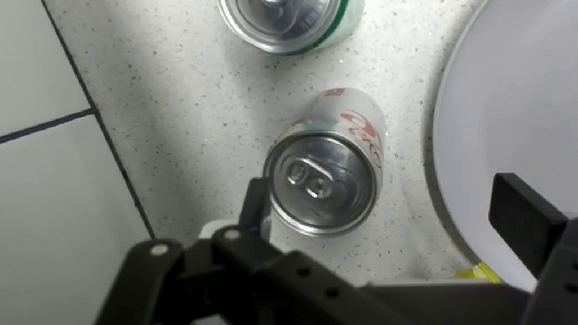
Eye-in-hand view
Depth check: which is nearer the camera, point (161, 57) or point (28, 229)? Point (28, 229)
point (72, 201) further than 200 mm from cam Yes
Is point (521, 78) or is point (104, 52) the farther one from the camera? Point (104, 52)
how about point (198, 77), is it farther than 100 mm from the camera Yes
Does point (82, 226) fall at a range of less than 200 mm from the camera? No
Can you estimate how far point (161, 57) is from point (82, 226) (millimeters)? 131 mm
I want to know how far point (198, 77) is from point (104, 52). Answer in millimeters. 77 mm
